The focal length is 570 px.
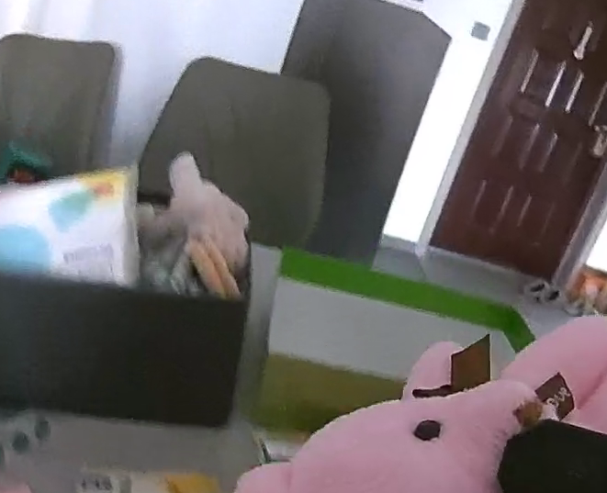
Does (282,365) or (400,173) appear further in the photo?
(400,173)

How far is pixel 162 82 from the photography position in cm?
161.1

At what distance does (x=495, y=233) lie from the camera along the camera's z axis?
3.283 meters

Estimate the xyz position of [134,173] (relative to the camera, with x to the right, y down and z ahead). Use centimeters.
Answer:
(-12.8, -5.8, 41.1)

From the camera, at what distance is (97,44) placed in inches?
58.20

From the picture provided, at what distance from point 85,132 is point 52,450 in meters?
1.263

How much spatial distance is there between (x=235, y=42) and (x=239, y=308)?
4.432 ft

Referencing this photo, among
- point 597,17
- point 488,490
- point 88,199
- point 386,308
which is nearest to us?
point 488,490

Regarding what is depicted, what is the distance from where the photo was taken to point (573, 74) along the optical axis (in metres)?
2.921

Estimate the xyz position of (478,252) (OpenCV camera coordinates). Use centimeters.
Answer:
(105.6, 2.0, 331.9)

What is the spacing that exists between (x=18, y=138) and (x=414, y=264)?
211.5 cm

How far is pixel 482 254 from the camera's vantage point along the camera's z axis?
3331 mm

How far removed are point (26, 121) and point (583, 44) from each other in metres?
2.824

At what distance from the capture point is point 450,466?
0.092 meters

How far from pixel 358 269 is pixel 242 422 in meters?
0.231

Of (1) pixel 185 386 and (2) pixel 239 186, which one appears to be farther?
(2) pixel 239 186

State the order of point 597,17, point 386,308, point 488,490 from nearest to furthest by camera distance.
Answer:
point 488,490 → point 386,308 → point 597,17

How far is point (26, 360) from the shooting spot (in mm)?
380

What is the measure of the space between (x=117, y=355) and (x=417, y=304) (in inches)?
13.87

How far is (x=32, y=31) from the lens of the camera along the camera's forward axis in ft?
5.119

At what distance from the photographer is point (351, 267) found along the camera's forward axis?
60.8 cm

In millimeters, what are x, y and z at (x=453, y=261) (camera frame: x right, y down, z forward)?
(857, 77, 3178)

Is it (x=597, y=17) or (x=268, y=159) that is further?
(x=597, y=17)
